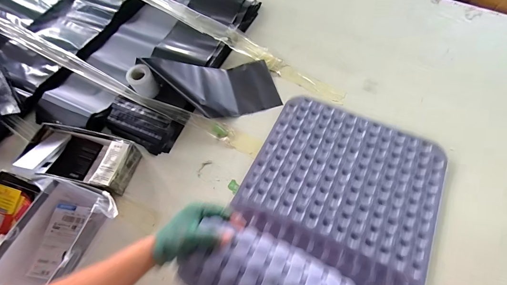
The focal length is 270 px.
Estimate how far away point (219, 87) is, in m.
0.645
